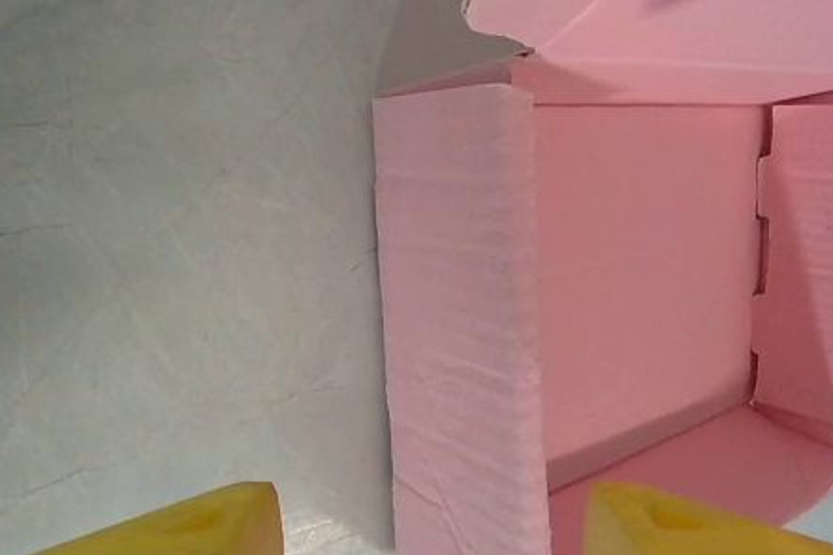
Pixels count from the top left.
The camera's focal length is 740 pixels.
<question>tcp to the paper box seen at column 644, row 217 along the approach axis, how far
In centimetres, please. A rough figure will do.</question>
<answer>12 centimetres in the pointing direction.</answer>
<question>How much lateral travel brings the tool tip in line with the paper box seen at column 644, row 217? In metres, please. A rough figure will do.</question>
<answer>For the paper box seen at column 644, row 217: 0.06 metres right.</answer>
